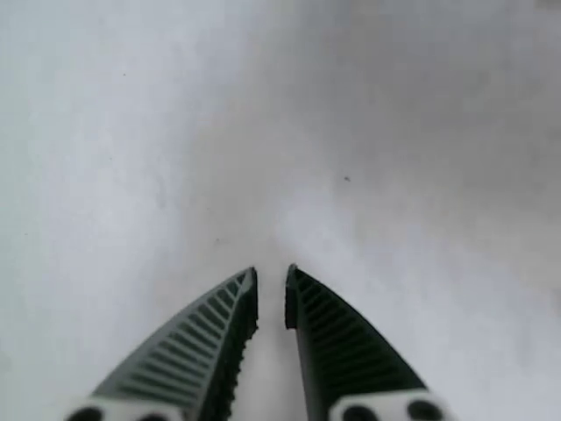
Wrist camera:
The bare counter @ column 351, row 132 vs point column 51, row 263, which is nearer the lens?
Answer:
The bare counter @ column 351, row 132, it seems.
